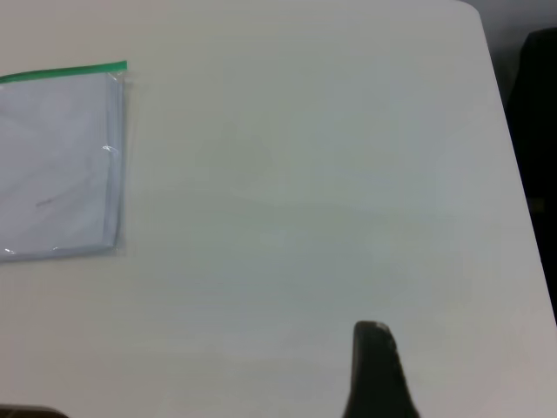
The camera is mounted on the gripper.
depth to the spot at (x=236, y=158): 573 millimetres
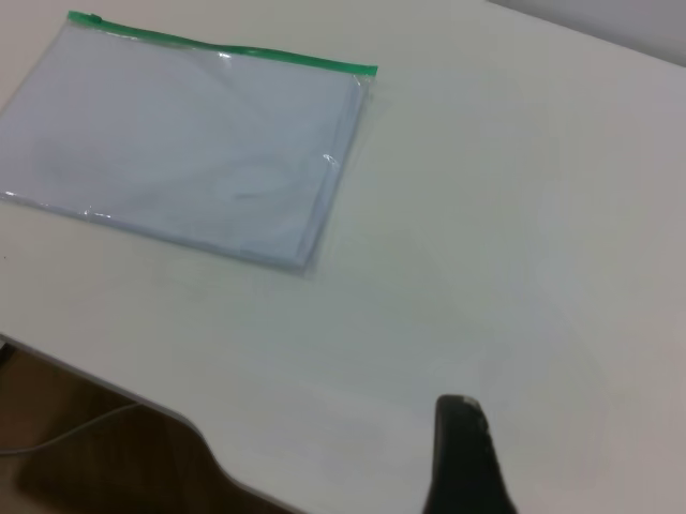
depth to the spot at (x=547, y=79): 672 millimetres
